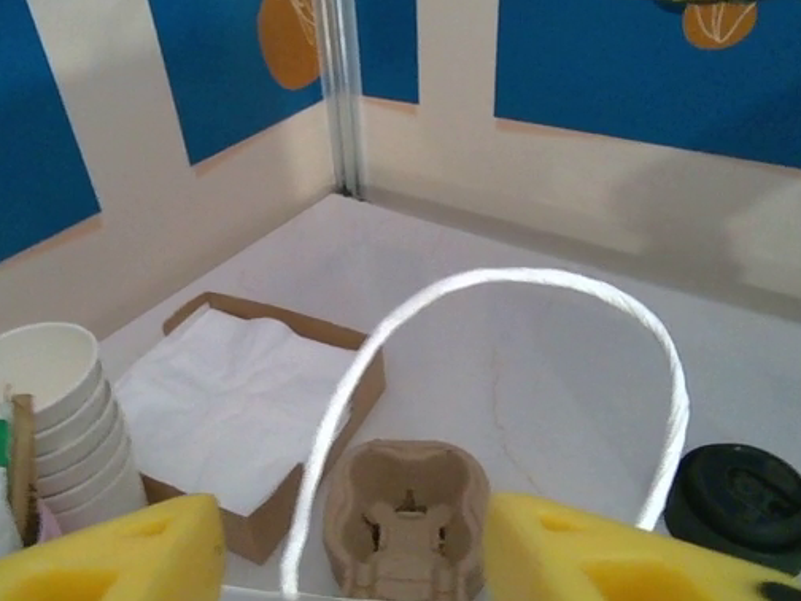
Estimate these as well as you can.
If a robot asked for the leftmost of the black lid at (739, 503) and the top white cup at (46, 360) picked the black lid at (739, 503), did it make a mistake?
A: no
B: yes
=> B
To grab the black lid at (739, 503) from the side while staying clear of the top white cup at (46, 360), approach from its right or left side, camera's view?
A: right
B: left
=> A
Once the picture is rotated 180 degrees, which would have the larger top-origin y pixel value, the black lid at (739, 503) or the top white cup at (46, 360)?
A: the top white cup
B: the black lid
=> A
